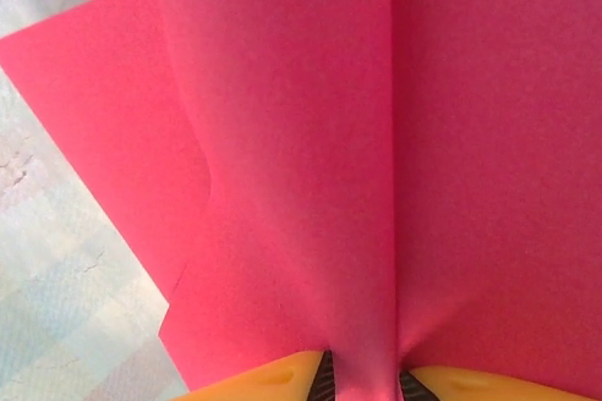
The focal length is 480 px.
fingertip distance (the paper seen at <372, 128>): 0.053 metres
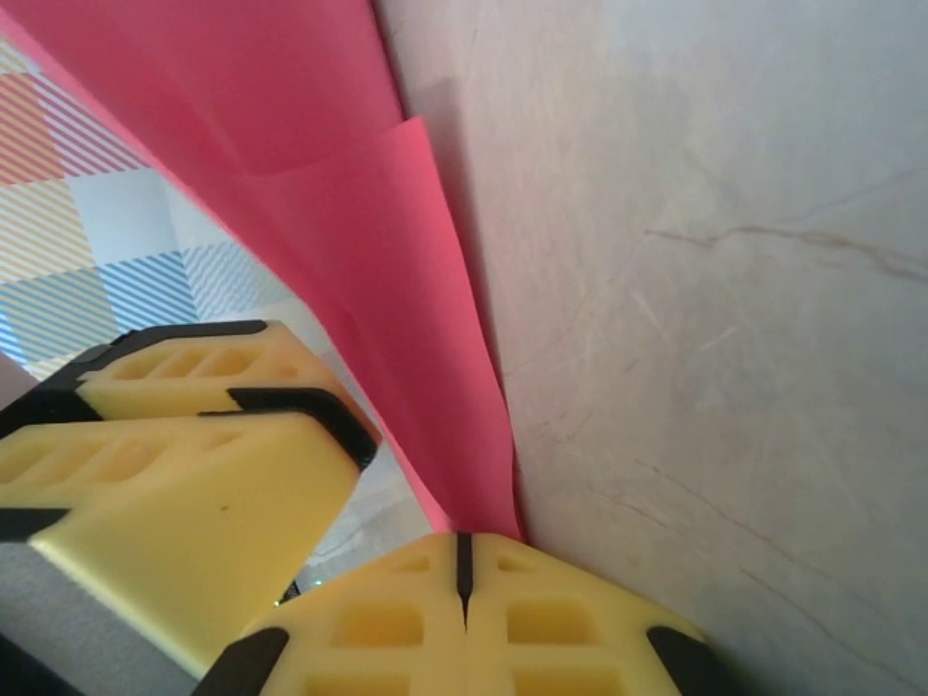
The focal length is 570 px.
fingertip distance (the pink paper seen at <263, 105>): 0.077 metres
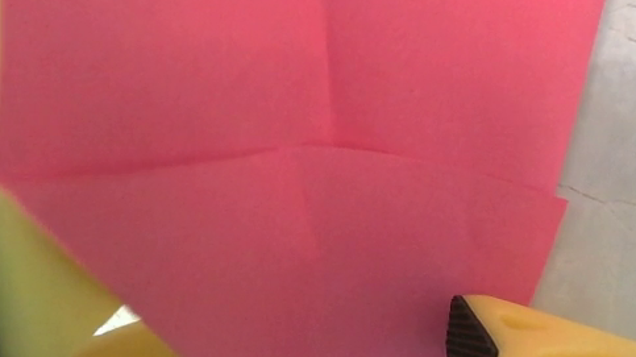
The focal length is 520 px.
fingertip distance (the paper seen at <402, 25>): 0.056 metres
